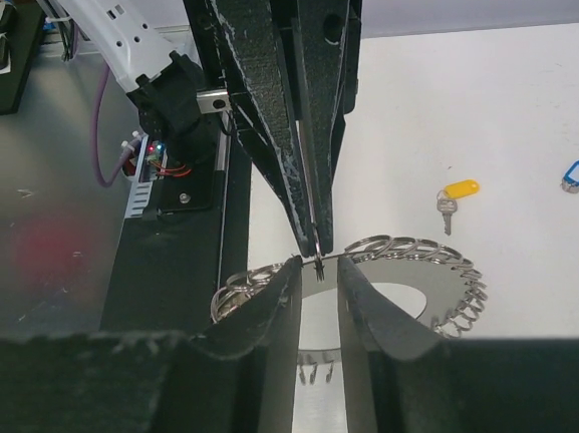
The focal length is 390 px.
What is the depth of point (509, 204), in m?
0.498
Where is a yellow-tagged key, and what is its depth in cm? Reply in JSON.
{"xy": [460, 189], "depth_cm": 50.9}
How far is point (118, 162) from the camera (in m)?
0.549
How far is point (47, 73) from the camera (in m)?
0.663
